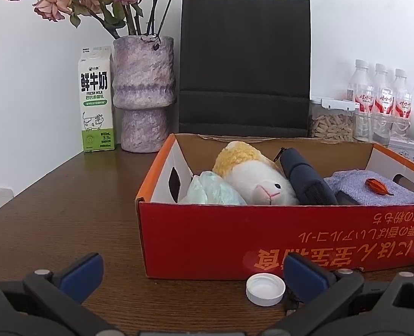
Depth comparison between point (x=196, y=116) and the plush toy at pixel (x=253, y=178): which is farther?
Point (x=196, y=116)
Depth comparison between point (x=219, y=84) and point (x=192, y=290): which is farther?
Point (x=219, y=84)
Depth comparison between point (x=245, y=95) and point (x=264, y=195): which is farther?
Point (x=245, y=95)
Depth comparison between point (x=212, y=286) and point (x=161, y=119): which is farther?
Point (x=161, y=119)
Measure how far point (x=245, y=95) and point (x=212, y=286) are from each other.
0.402 meters
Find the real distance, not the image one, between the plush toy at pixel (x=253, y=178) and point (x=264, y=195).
0.028 meters
